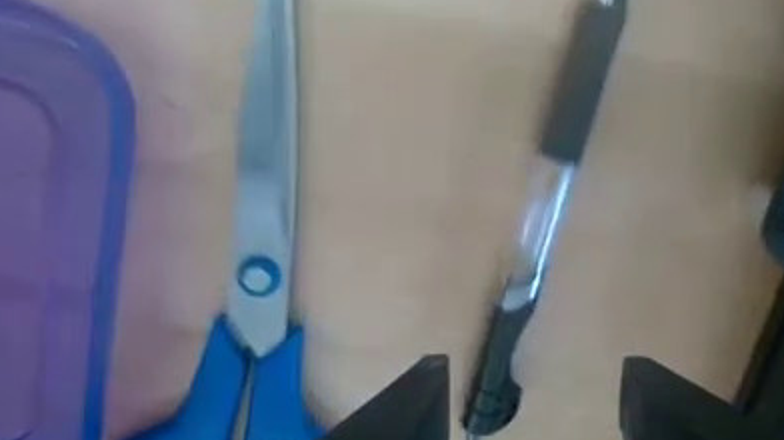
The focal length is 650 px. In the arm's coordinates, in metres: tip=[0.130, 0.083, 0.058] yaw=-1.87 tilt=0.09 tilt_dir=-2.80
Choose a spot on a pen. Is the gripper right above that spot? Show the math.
Pen: at (543, 211)
Spot straight below the gripper: (503, 235)
Error right in the image ≈ 0.010 m
Error up in the image ≈ 0.006 m
Image right, in the arm's axes = (cos(yaw), sin(yaw)) = (cos(-1.87), sin(-1.87)) = (-0.295, -0.956)
Image up, in the arm's axes = (-sin(yaw), cos(yaw)) = (0.956, -0.295)
Move = error right · image right + error up · image up = 0.010 · (-0.295, -0.956) + 0.006 · (0.956, -0.295) = (0.003, -0.011) m
Goal = tip + move = (0.130, 0.083) + (0.003, -0.011) = (0.133, 0.072) m
Length of the move = √(0.003² + (-0.011)²) = 0.011 m
Lined up (within 0.02 m)? 0.011 < 0.02, so yes
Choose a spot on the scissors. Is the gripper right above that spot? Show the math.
Scissors: at (255, 319)
Spot straight below the gripper: (503, 235)
Error right in the image ≈ -0.067 m
Error up in the image ≈ -0.022 m
Image right, in the arm's axes = (cos(yaw), sin(yaw)) = (cos(-1.87), sin(-1.87)) = (-0.295, -0.956)
Image up, in the arm's axes = (-sin(yaw), cos(yaw)) = (0.956, -0.295)
Move = error right · image right + error up · image up = -0.067 · (-0.295, -0.956) + (-0.022) · (0.956, -0.295) = (-0.001, 0.071) m
Goal = tip + move = (0.130, 0.083) + (-0.001, 0.071) = (0.129, 0.154) m
Length of the move = √((-0.001)² + 0.071²) = 0.071 m
Lined up (within 0.02 m)? 0.071 ≥ 0.02, so no
